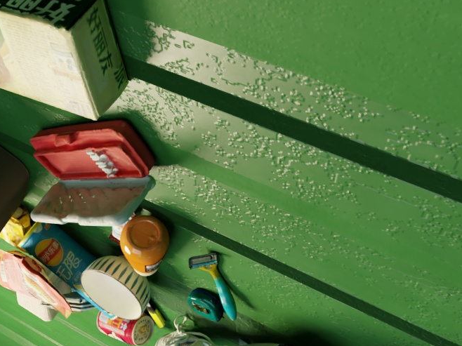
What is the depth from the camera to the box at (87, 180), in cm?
79.5
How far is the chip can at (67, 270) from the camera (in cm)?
111.2
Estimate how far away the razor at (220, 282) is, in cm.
89.9
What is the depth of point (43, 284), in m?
1.256
